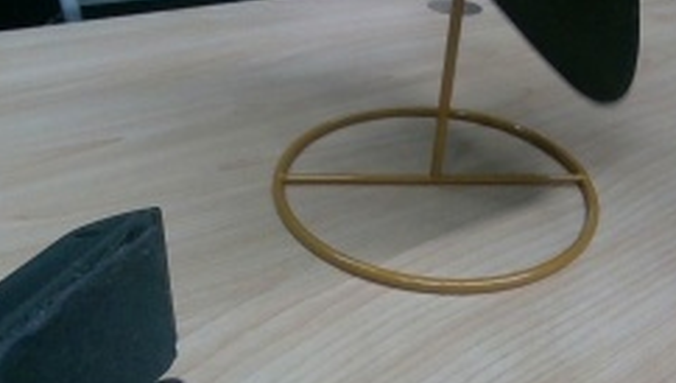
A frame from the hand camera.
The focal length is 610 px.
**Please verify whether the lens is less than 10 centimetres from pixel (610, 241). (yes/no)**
No

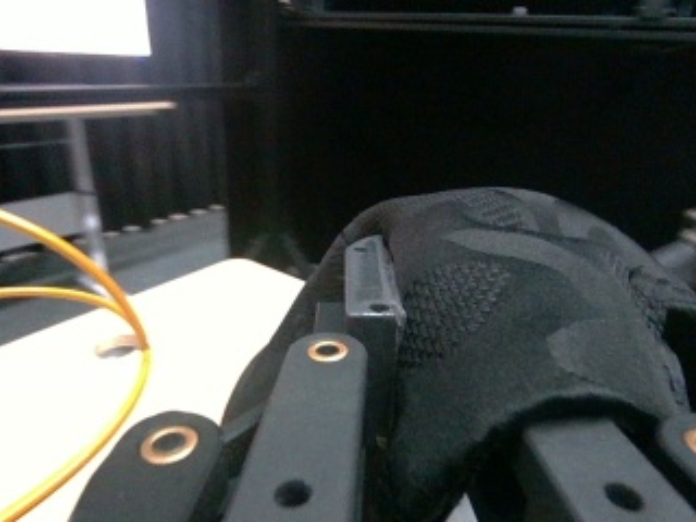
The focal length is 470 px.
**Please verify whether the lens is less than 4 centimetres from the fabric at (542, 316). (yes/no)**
No

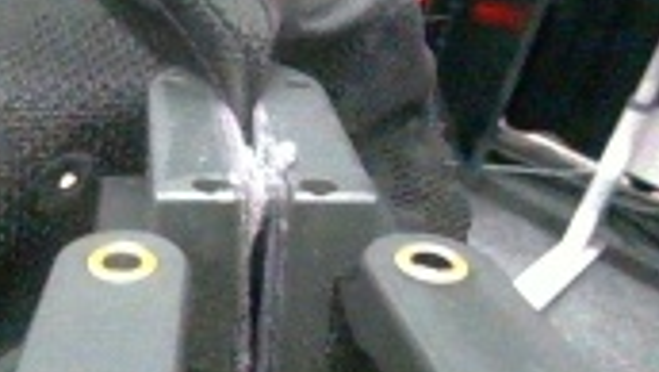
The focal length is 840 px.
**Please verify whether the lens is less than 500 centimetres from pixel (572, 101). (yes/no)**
Yes

